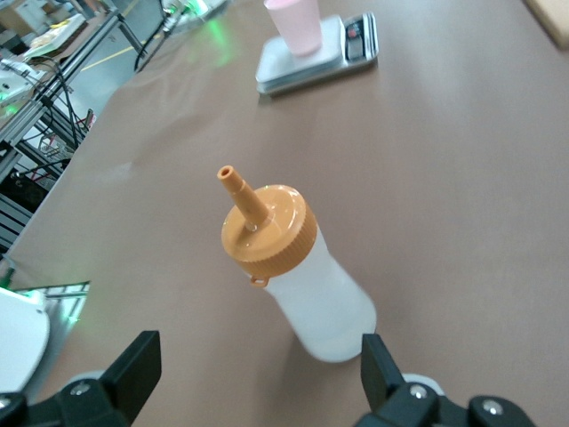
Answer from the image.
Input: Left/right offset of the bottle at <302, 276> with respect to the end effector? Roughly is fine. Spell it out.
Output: Twenty millimetres to the right.
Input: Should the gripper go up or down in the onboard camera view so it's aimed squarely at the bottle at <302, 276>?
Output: Up.
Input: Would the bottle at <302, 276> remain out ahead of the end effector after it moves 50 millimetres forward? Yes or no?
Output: No.
